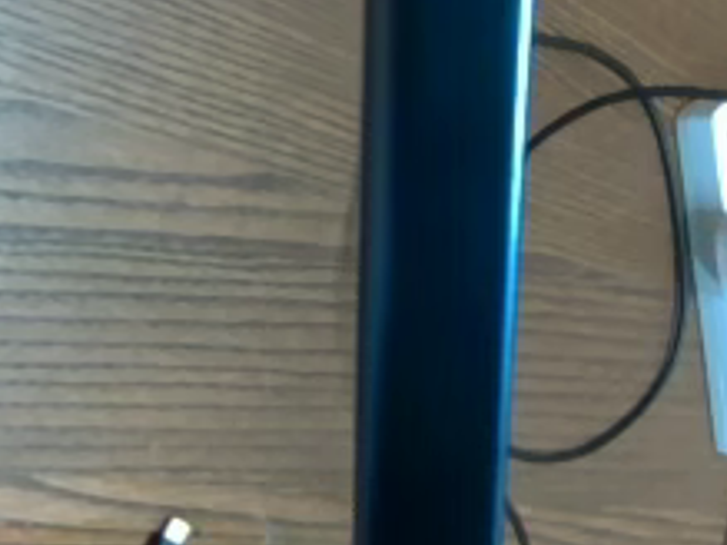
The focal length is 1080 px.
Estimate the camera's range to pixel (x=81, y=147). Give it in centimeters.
36.1 cm
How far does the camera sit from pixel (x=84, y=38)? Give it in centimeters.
36.0 cm
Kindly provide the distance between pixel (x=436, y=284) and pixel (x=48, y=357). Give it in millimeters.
313 mm
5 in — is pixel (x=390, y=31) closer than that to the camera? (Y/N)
Y
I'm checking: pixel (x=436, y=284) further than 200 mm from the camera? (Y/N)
N
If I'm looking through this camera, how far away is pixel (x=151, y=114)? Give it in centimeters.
37.7 cm
